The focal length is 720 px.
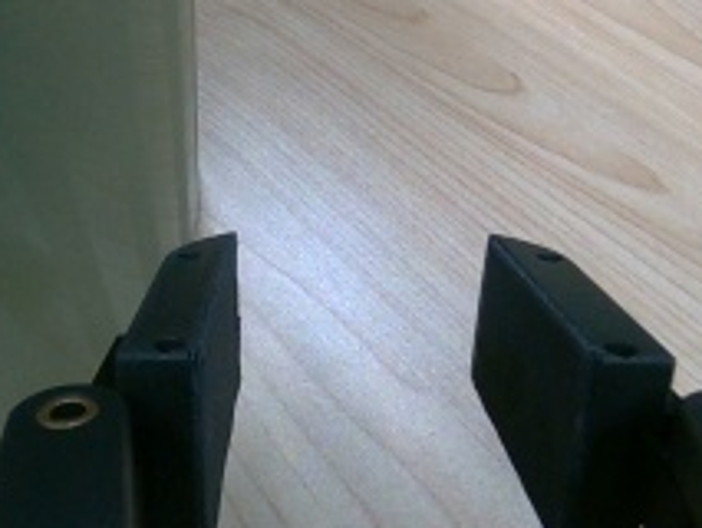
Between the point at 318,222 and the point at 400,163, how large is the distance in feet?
0.10

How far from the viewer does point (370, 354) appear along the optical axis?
0.568 ft

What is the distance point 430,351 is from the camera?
175mm

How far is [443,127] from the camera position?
0.703ft

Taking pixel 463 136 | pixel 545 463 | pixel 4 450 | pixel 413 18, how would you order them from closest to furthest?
1. pixel 4 450
2. pixel 545 463
3. pixel 463 136
4. pixel 413 18

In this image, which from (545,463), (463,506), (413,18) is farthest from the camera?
(413,18)

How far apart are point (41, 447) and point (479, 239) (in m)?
0.15

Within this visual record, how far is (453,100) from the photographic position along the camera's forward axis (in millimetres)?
220

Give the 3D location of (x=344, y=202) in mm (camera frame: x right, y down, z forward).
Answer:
(-2, -17, 197)

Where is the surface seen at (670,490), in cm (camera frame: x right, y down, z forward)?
(3.1, 2.2, 7.2)

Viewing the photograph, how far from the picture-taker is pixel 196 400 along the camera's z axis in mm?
72

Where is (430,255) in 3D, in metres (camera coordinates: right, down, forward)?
(0.020, -0.002, 0.189)

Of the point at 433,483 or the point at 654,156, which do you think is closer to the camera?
the point at 433,483

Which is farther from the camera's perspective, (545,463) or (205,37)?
(205,37)

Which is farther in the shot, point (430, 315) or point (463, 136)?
point (463, 136)

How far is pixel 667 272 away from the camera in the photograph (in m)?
0.19

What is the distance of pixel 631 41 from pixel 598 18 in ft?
0.05

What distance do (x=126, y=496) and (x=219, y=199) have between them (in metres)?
0.14

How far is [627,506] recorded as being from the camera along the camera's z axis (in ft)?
0.26

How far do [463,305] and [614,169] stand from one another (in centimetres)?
6.5

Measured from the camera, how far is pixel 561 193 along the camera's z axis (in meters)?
0.20

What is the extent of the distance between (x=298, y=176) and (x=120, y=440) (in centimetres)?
14.2

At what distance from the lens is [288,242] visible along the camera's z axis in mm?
189
